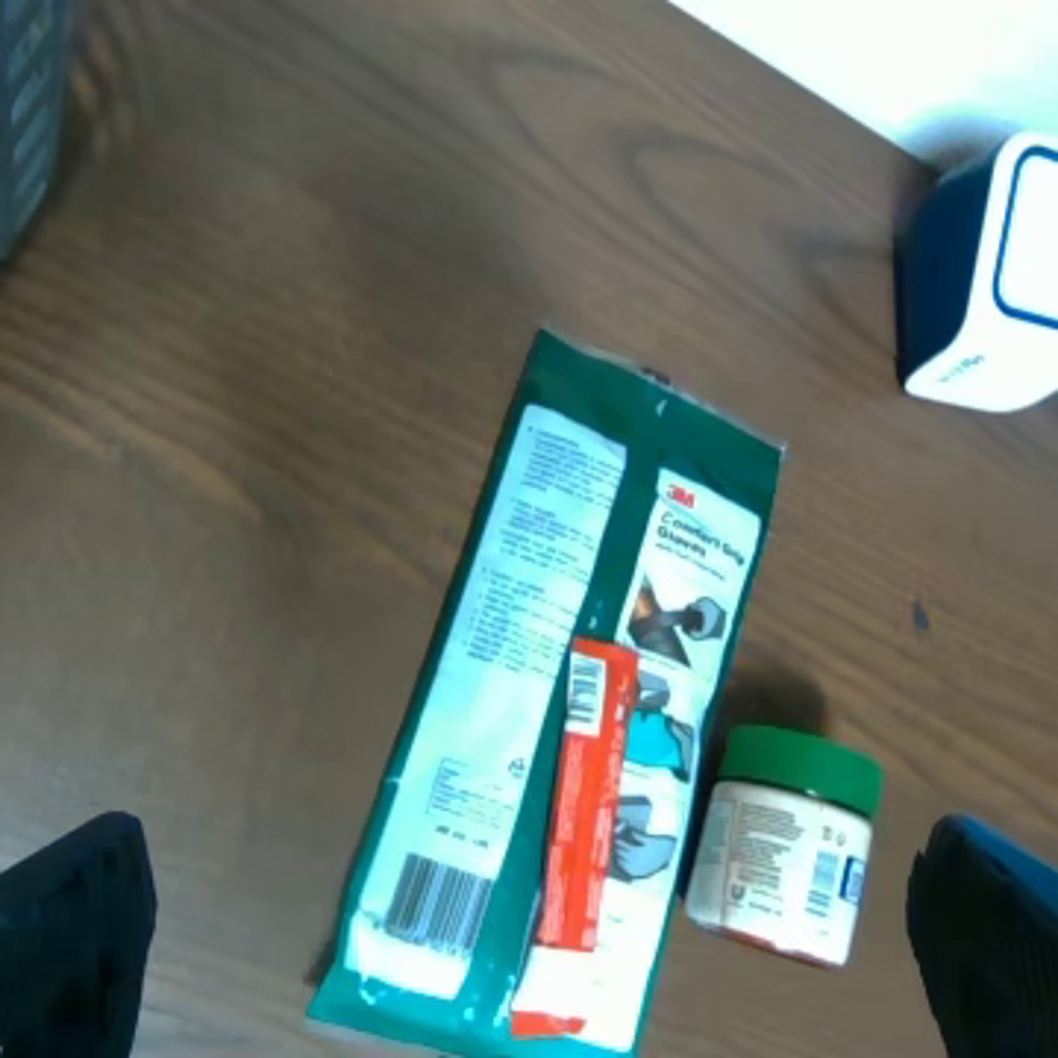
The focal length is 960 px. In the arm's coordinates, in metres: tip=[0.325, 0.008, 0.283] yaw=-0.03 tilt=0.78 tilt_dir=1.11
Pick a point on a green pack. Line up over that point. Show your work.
Green pack: at (630, 486)
Spot straight below the gripper: (219, 785)
Error right in the picture ~ 0.167 m
Error up in the picture ~ 0.132 m
Picture right, in the arm's axes = (cos(yaw), sin(yaw)) = (cos(-0.03), sin(-0.03)) = (1.000, -0.030)
Picture up, in the arm's axes = (-sin(yaw), cos(yaw)) = (0.030, 1.000)
Move = error right * picture right + error up * picture up = 0.167 * (1.000, -0.030) + 0.132 * (0.030, 1.000) = (0.171, 0.127) m
Goal = tip + move = (0.325, 0.008) + (0.171, 0.127) = (0.496, 0.135) m
Length of the move = sqrt(0.171**2 + 0.127**2) = 0.213 m
Already lined up (within 0.02 m)? 0.213 >= 0.02, so no
